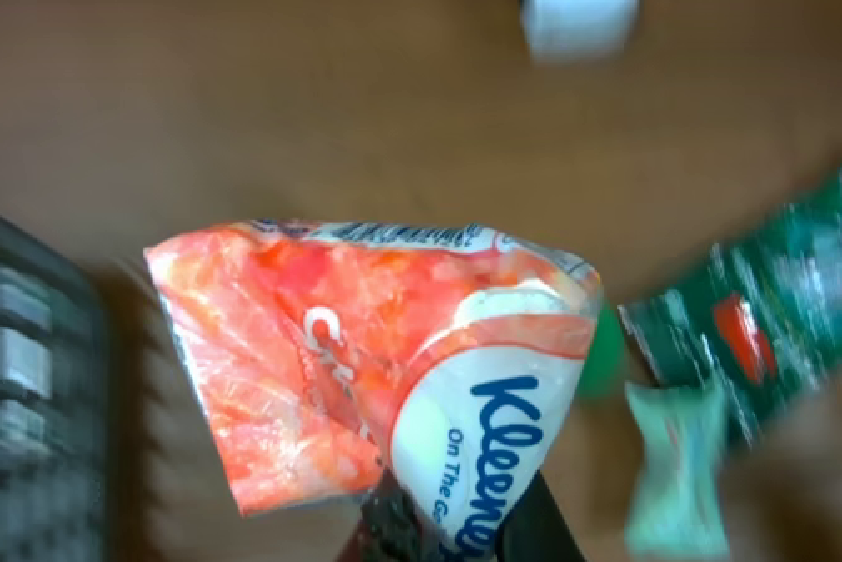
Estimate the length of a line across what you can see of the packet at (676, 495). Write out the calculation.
Physical size: about 12.3 cm
Opposite edges: (676, 387), (676, 559)
Size in pixels = 559 - 387 = 172 px
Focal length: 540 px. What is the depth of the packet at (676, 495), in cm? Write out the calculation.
Distance from the camera = focal length * physical size / size in pixels = 540 * 12.3 / 172 = 38.6 cm
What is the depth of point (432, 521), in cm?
7.0
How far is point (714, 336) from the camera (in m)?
0.431
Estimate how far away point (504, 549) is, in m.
0.063
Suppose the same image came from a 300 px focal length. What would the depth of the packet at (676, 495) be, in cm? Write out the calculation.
Distance from the camera = focal length * physical size / size in pixels = 300 * 12.3 / 172 = 21.5 cm
